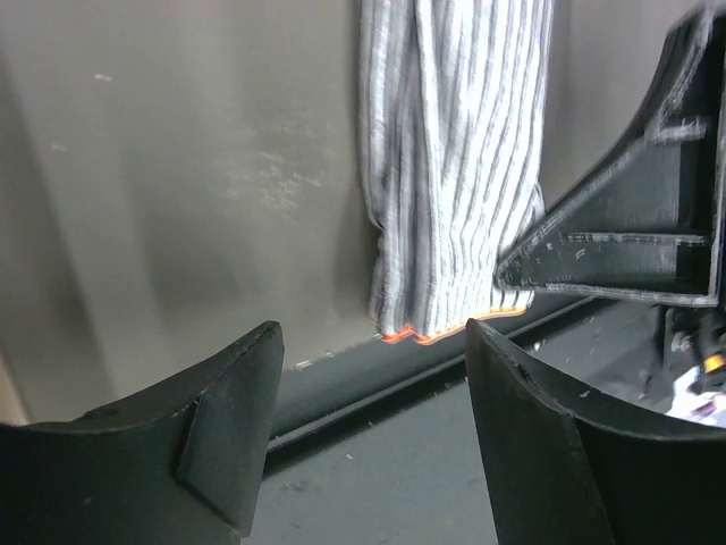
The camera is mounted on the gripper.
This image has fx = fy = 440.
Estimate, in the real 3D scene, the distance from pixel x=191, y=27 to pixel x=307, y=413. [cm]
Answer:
Approximately 14.8 cm.
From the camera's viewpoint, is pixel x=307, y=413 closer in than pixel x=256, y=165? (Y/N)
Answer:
N.
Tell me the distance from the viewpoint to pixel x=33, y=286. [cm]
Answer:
Maybe 12.5 cm.
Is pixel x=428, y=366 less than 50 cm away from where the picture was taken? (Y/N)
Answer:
Y.
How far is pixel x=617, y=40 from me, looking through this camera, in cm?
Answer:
Approximately 24.2 cm.
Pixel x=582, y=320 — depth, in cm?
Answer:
Its depth is about 27.5 cm.
